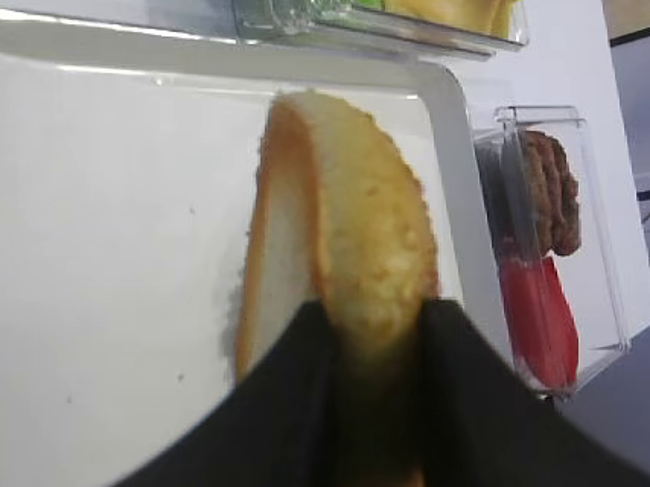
How much distance lies between the spot at pixel (527, 116) and the spot at pixel (195, 466), point to point (cm)? Return JSON.
Answer: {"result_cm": 46.4}
What's the difference between how far the spot at pixel (527, 116) is and how far the spot at pixel (195, 466) is from the camera (cm)? Return JSON.
Answer: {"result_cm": 42.6}
Determine whether the spot at pixel (515, 46) is positioned farther from the camera than the spot at pixel (96, 40). Return JSON.
Answer: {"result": true}
Compare the depth of the spot at pixel (108, 128) and the spot at pixel (573, 451). Which is farther? Return JSON.
Answer: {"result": "spot at pixel (108, 128)"}
Depth reading at the spot at pixel (108, 306) (cm)? Return JSON.
Answer: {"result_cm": 28.9}
